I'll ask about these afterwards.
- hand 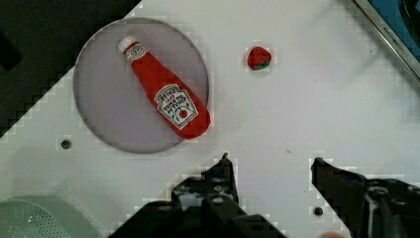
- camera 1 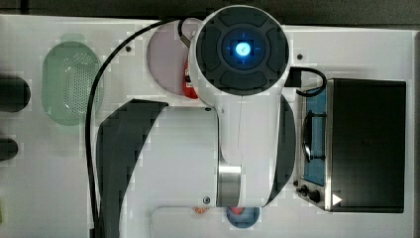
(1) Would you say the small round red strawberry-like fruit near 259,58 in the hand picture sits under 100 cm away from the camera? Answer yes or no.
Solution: yes
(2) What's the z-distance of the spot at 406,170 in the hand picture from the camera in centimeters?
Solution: Close to 57.1 cm.
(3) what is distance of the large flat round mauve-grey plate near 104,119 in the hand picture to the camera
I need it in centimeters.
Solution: 53.3 cm.
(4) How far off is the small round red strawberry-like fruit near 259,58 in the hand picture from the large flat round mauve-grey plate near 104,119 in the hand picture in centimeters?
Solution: It's about 29.4 cm.
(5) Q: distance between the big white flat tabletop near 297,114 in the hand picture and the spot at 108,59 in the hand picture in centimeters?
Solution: ~35.1 cm
